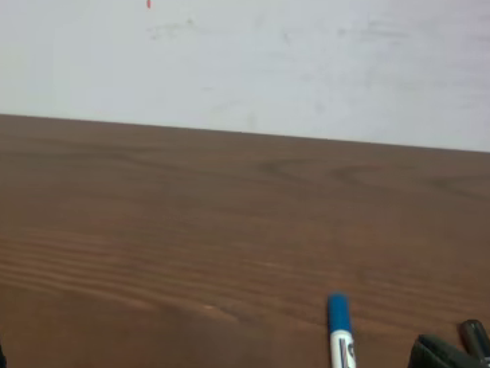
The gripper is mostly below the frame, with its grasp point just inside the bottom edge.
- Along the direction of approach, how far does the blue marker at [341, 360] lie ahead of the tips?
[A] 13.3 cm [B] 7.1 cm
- A
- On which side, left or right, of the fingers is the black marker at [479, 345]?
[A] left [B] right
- B
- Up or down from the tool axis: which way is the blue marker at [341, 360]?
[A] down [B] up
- A
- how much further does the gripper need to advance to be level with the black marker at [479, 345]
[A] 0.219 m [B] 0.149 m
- B
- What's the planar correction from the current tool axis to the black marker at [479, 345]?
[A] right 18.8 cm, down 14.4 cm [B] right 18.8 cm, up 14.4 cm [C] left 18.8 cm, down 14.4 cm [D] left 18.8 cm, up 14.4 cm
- A
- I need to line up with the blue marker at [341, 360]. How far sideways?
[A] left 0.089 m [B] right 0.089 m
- B
